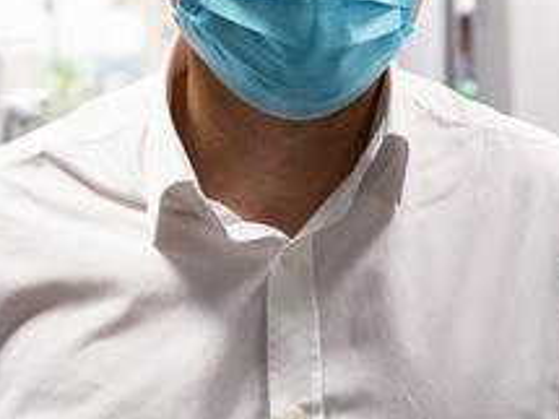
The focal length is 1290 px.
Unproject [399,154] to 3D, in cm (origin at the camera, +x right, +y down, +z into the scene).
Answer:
(8, -4, 93)

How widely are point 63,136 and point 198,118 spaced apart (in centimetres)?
10

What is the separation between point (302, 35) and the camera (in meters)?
0.89

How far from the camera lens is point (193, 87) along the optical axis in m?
0.97

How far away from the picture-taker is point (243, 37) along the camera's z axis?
0.89 metres

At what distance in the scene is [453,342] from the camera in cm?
93

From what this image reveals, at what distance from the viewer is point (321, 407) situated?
34.9 inches

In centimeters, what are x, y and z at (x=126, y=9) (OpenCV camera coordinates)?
(-68, -90, 571)

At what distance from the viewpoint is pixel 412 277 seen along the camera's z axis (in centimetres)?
93

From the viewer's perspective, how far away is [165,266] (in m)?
0.89

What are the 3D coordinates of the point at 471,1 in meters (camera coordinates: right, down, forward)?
(0.33, -0.36, 2.32)

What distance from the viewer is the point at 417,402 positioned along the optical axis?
2.97 ft

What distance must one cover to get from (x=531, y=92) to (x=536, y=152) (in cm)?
145

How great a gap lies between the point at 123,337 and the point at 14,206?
0.12 m

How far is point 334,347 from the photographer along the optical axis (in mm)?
899

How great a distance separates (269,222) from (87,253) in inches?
5.3

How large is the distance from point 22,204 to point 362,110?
0.85 feet
